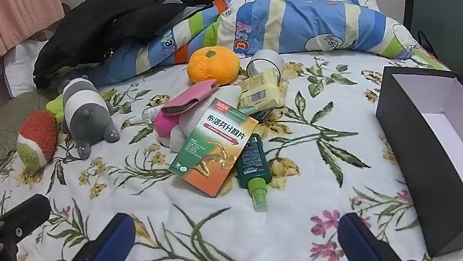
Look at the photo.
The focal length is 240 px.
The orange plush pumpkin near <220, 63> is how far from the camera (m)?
Approximately 0.599 m
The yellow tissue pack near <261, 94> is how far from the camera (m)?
Approximately 0.469 m
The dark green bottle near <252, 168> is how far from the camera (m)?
Approximately 0.376 m
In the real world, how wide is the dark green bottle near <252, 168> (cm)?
Approximately 5.1 cm
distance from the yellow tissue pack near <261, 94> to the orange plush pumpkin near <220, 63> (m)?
Approximately 0.193 m
